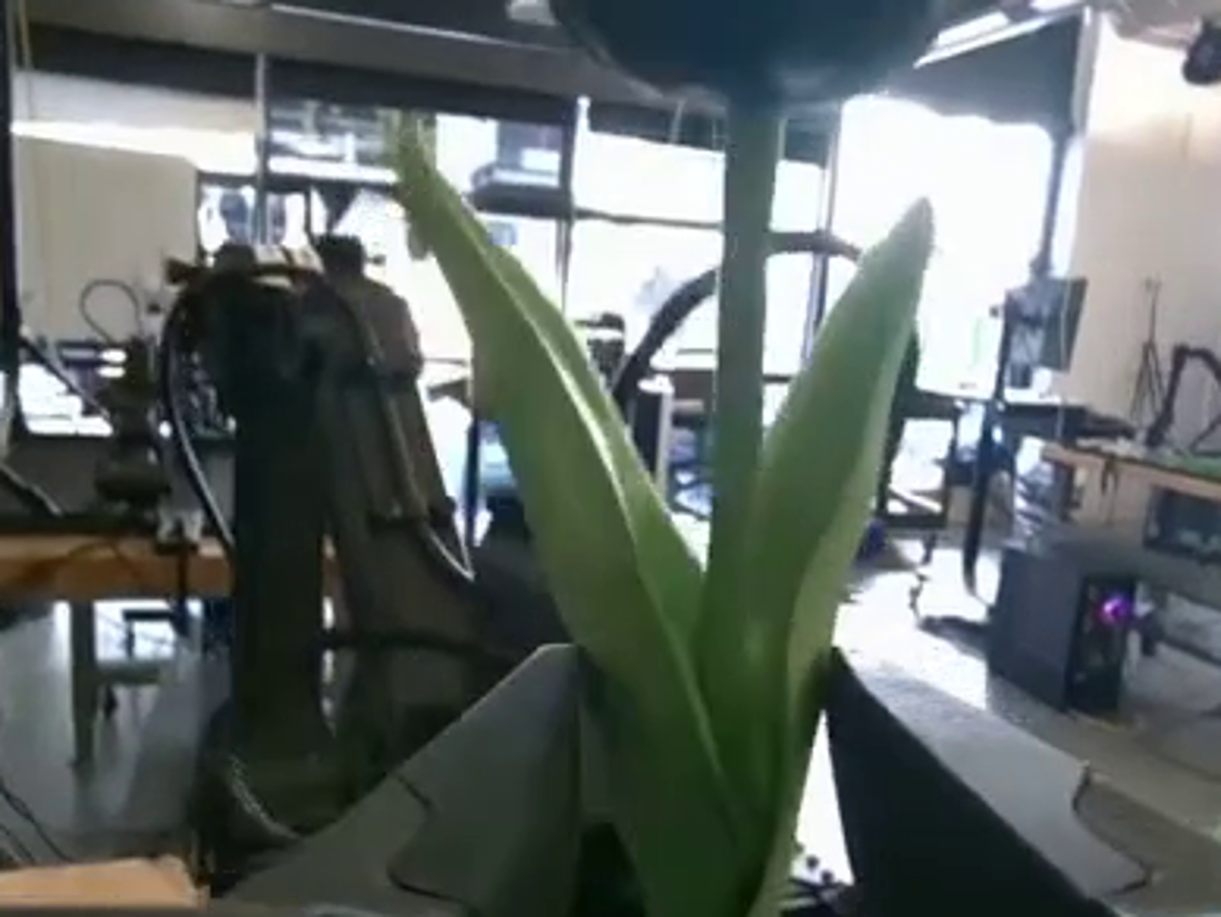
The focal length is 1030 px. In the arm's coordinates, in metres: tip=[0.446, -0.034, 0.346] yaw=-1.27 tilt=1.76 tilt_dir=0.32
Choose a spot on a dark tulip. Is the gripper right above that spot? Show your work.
Dark tulip: at (739, 26)
Spot straight below the gripper: (730, 697)
Error right in the image ≈ -0.006 m
Error up in the image ≈ -0.002 m
Image right, in the arm's axes = (cos(yaw), sin(yaw)) = (cos(-1.27), sin(-1.27)) = (0.296, -0.955)
Image up, in the arm's axes = (-sin(yaw), cos(yaw)) = (0.955, 0.296)
Move = error right × image right + error up × image up = -0.006 × (0.296, -0.955) + (-0.002) × (0.955, 0.296) = (-0.004, 0.005) m
New position = tip + move = (0.446, -0.034) + (-0.004, 0.005) = (0.442, -0.029) m
Distance to move = √((-0.004)² + 0.005²) = 0.006 m
Lined up (within 0.02 m)? 0.006 < 0.02, so yes
